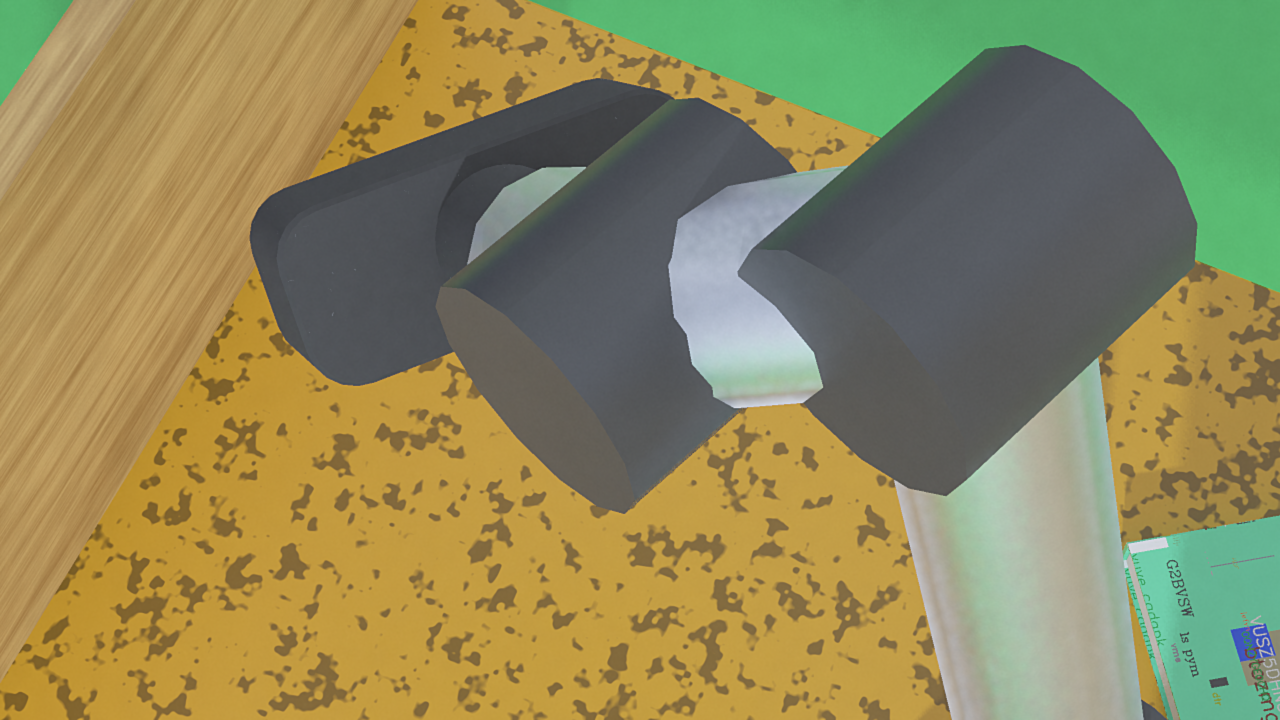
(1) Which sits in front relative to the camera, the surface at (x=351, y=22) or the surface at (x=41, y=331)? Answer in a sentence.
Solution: Of the surface at (x=351, y=22) and the surface at (x=41, y=331), the one in front from the camera's view is the surface at (x=41, y=331).
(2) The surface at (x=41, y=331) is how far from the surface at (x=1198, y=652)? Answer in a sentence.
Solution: As the crow flies, the surface at (x=1198, y=652) to the surface at (x=41, y=331) is 47.1 cm.
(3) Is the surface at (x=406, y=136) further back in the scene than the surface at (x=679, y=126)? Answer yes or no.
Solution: yes
